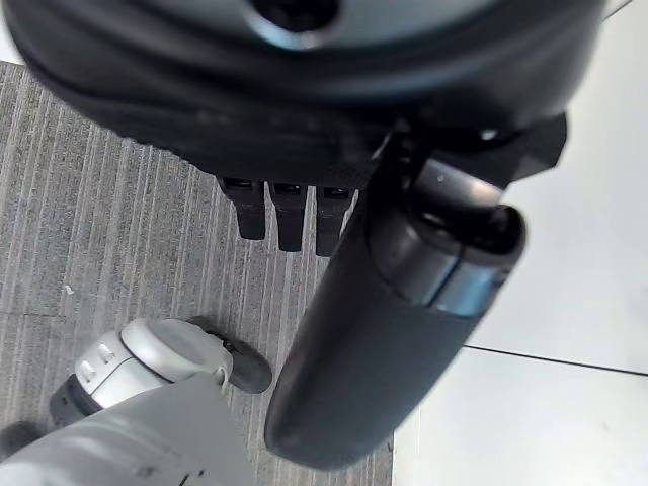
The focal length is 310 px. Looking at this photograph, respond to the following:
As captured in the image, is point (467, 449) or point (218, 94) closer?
point (218, 94)

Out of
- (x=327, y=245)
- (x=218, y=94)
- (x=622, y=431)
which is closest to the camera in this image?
(x=218, y=94)

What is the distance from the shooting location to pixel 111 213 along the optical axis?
0.57 m

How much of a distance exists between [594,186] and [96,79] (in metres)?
0.50

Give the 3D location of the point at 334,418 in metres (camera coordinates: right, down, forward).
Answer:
(0.000, 0.036, 0.067)

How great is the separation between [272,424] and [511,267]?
67 mm

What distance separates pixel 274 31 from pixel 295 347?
6.1cm

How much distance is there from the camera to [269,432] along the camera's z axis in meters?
0.08

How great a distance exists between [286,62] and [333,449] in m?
0.08

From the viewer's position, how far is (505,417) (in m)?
0.47

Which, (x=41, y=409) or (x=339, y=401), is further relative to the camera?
(x=41, y=409)

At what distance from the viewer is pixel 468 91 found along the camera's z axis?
0.154 ft

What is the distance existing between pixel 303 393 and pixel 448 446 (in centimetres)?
65.8

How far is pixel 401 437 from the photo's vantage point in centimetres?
73.0

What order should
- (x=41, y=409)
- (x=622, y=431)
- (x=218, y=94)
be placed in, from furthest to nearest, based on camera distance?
(x=41, y=409)
(x=622, y=431)
(x=218, y=94)

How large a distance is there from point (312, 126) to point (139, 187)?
66.1cm

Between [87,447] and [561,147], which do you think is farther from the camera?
[87,447]

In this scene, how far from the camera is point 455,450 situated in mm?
571

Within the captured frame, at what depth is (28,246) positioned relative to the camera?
1.752 ft

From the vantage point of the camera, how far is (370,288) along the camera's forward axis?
0.186 feet

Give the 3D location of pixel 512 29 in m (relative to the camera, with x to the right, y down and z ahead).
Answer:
(0.023, -0.029, 0.040)

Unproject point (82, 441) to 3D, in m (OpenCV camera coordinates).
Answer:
(-0.149, 0.110, 0.180)

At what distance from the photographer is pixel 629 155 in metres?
0.35
